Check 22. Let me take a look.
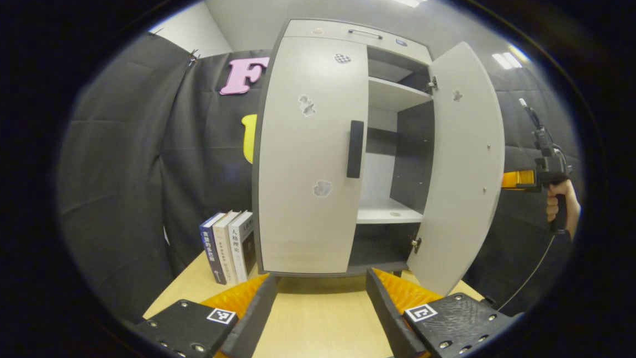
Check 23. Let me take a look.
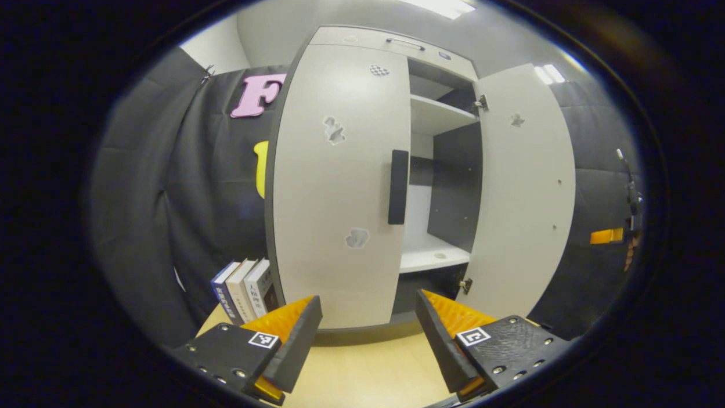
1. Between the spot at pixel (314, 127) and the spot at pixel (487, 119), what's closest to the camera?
spot at pixel (314, 127)
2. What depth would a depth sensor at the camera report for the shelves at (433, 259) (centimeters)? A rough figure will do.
45
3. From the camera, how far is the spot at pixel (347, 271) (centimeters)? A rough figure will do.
36
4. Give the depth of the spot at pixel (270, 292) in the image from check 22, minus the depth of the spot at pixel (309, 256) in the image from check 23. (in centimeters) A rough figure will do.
-22
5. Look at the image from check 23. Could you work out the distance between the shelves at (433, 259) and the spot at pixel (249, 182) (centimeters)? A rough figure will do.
77
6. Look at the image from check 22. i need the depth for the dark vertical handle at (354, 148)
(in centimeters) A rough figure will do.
39
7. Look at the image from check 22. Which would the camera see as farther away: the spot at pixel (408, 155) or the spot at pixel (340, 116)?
spot at pixel (408, 155)
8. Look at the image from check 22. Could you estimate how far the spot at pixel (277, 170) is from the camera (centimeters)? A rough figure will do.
42
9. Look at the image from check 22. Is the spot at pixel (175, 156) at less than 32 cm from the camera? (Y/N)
N.
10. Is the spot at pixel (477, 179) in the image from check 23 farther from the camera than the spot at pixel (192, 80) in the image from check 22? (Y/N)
N.
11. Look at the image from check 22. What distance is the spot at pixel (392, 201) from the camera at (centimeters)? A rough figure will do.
70
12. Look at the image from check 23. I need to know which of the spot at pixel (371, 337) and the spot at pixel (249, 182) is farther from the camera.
spot at pixel (249, 182)
